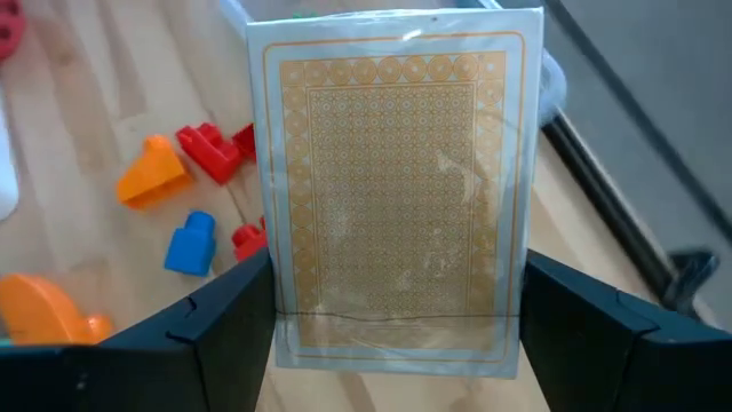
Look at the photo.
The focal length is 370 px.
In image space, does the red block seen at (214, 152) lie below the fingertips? no
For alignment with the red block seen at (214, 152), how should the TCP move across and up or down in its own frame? 16.0cm to the left, 2.6cm down
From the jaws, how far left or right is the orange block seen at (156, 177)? 21.2cm to the left
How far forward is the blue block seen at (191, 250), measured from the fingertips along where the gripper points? about 20.9cm
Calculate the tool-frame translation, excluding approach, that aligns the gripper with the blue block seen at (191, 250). 16.9cm to the left, 10.3cm down
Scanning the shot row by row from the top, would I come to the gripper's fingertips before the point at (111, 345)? yes
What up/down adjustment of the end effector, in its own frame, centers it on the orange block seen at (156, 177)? 4.6cm down
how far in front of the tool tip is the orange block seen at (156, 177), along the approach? about 24.9cm
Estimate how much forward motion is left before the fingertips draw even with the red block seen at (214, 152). about 26.9cm
